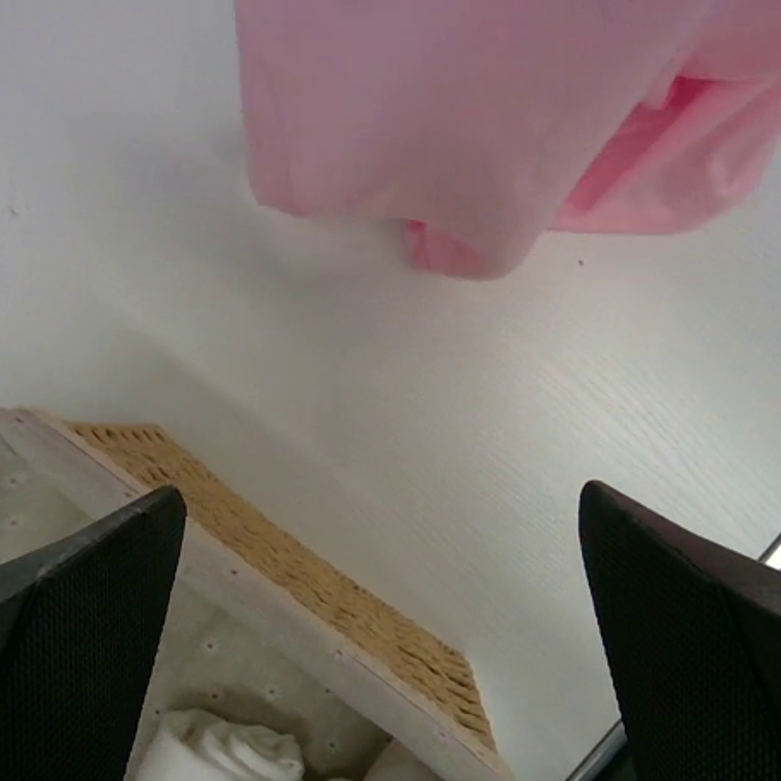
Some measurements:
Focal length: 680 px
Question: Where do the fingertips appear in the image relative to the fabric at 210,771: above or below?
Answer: above

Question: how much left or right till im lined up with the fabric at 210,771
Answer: left: 0.088 m

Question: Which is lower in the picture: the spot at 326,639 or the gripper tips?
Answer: the spot at 326,639

